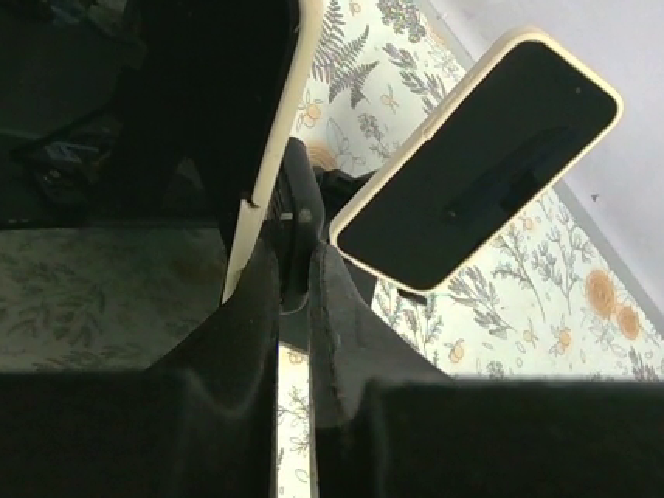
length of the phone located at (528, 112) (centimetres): 14.8
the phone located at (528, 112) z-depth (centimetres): 31.6
